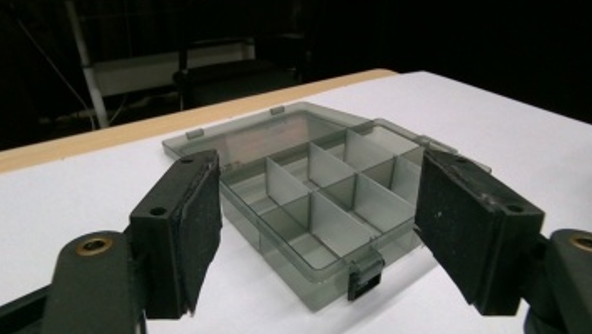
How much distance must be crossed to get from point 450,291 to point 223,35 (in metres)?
0.988

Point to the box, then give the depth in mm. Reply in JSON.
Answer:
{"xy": [318, 219], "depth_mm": 277}

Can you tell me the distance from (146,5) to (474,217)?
161.4cm

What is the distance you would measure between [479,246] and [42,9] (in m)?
1.800

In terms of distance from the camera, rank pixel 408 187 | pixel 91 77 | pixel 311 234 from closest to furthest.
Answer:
pixel 311 234 < pixel 408 187 < pixel 91 77

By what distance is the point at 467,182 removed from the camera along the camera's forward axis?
0.279 feet

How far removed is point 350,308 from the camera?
23.4cm

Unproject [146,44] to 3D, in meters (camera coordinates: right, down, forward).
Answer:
(-0.607, -0.498, 1.485)

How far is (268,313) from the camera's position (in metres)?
0.229

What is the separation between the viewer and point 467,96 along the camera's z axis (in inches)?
22.74

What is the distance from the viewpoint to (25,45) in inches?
57.92

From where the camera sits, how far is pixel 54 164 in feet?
1.217

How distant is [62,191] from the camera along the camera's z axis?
332mm

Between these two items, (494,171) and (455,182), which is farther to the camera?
(494,171)

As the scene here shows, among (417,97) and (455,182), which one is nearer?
(455,182)

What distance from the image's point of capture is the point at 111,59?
57.83 inches

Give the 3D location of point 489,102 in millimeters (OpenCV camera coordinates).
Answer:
(297, -99, 557)
